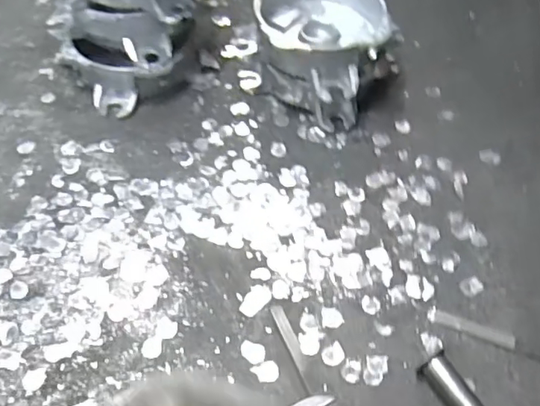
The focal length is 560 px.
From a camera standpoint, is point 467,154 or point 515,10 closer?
point 467,154

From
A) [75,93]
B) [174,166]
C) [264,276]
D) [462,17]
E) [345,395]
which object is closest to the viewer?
[345,395]

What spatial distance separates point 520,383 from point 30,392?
36.1 centimetres

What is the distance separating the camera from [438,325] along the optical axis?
436mm

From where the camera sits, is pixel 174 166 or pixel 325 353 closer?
pixel 325 353

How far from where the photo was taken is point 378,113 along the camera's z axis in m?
0.587

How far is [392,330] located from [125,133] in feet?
1.051

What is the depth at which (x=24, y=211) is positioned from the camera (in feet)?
1.672

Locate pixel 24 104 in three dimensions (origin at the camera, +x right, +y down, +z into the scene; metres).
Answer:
(-0.251, -0.099, 0.595)

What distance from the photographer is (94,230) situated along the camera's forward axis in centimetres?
49.4

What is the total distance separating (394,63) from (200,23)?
231mm

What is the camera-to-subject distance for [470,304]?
1.469 ft

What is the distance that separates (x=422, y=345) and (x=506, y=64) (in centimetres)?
37.5

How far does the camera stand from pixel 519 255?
1.573ft

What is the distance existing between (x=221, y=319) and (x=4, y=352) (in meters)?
0.165

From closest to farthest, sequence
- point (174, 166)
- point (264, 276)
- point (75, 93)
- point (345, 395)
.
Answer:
point (345, 395) < point (264, 276) < point (174, 166) < point (75, 93)

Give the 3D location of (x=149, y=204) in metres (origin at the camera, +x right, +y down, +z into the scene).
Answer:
(-0.108, 0.002, 0.512)

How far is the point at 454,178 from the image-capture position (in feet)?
1.750

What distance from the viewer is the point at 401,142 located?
1.855ft

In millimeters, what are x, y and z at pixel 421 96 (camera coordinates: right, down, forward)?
(164, -114, 608)

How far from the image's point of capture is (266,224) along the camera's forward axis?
0.496 m

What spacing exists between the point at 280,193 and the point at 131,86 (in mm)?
203

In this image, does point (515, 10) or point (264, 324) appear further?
point (515, 10)
